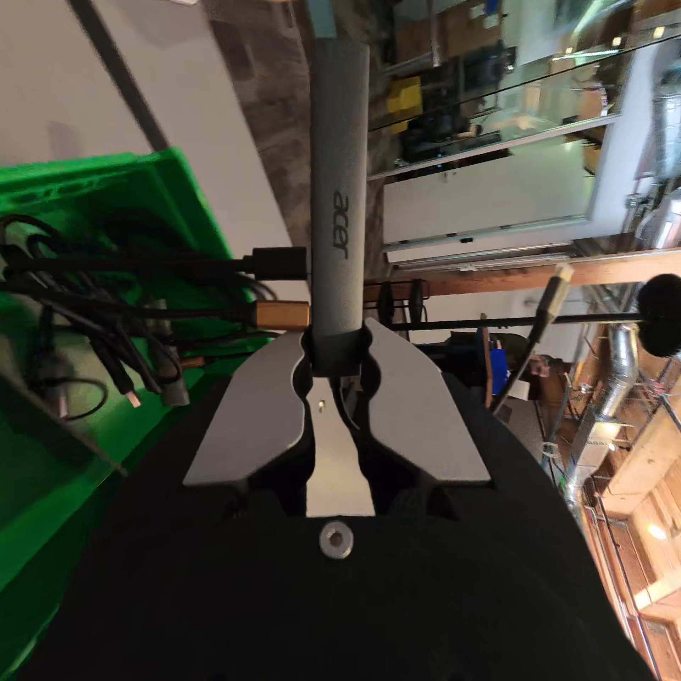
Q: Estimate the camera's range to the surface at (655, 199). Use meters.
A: 2.607m
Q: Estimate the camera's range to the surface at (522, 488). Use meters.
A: 0.062m
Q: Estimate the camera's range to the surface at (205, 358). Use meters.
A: 0.271m
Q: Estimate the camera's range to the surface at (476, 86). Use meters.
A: 4.316m
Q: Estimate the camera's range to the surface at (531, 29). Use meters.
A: 3.958m
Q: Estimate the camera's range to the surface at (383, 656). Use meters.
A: 0.038m
